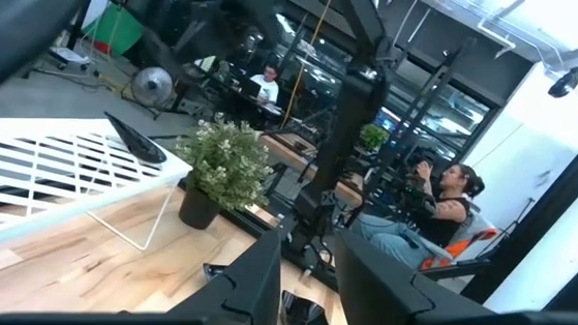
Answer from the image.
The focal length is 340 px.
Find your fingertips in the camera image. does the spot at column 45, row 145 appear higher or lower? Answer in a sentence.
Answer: In the camera image, the spot at column 45, row 145 appears higher than the fingertips.
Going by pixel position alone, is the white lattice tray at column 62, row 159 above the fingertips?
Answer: Yes.
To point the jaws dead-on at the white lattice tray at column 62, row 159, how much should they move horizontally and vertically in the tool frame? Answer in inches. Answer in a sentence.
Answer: The alignment correction needed for the white lattice tray at column 62, row 159 in the gripper's frame is 9.7 inches left and 1.5 inches down.
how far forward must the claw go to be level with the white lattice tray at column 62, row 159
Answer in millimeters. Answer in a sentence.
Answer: The gripper's remaining advance to be level with the white lattice tray at column 62, row 159 is 254 millimeters.
